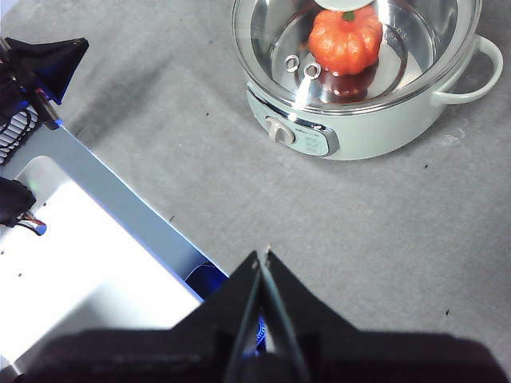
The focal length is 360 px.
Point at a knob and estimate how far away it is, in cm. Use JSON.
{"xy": [279, 133], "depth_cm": 39.4}
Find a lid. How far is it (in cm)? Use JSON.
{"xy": [313, 73], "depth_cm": 35.3}
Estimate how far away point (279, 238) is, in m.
0.447
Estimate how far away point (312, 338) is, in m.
0.065
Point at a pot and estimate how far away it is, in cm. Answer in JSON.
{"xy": [366, 115], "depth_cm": 33.2}
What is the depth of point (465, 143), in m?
0.431
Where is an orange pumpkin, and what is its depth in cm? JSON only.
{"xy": [345, 39], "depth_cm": 38.9}
